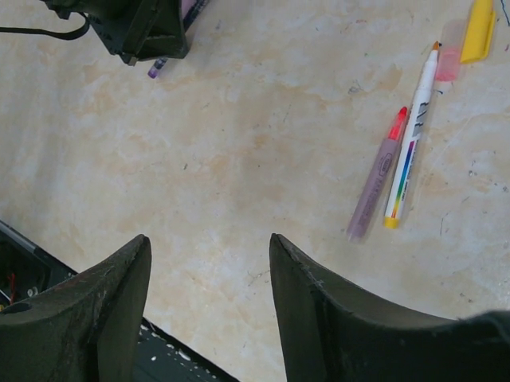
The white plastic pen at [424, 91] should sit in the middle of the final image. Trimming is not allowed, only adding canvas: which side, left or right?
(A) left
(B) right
B
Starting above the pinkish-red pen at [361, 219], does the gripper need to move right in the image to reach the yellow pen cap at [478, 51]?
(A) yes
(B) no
A
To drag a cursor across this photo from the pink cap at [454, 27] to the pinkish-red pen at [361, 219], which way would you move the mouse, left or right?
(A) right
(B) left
B
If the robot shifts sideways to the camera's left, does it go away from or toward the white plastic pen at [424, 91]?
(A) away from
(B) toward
A
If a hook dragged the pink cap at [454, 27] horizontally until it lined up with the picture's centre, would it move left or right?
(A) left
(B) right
A
